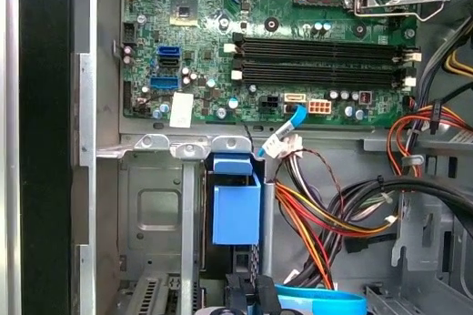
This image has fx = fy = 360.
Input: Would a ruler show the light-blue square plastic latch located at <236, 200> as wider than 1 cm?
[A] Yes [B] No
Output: [A]
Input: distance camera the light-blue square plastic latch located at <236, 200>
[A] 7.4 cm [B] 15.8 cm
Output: [B]
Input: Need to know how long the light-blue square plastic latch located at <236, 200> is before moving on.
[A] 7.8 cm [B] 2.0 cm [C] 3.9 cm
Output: [C]
